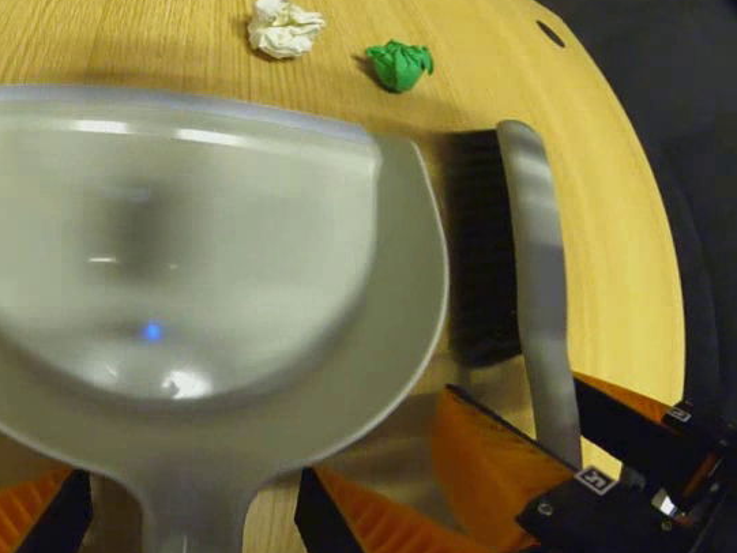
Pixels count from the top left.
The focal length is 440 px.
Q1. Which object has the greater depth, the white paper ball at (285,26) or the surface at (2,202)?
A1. the white paper ball at (285,26)

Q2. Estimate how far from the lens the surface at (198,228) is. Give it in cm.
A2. 15.0 cm

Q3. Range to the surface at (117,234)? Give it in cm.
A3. 13.5 cm

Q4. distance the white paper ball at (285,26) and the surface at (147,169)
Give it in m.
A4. 0.145 m

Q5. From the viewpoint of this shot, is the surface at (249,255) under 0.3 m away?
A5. yes

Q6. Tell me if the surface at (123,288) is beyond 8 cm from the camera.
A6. yes

